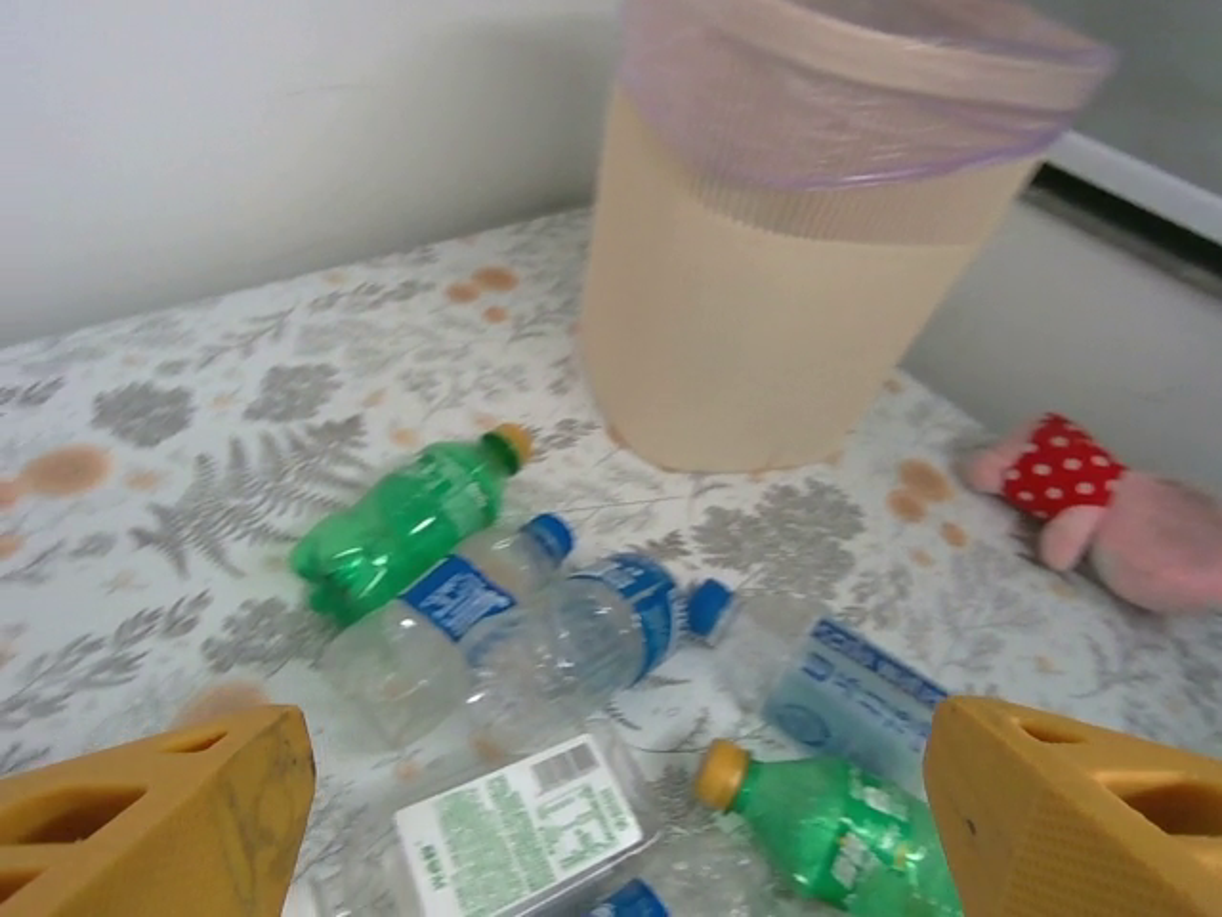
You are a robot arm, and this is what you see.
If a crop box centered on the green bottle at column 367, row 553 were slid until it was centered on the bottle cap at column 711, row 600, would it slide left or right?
right
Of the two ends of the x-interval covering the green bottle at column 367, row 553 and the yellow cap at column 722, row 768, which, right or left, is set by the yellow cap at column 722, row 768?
right
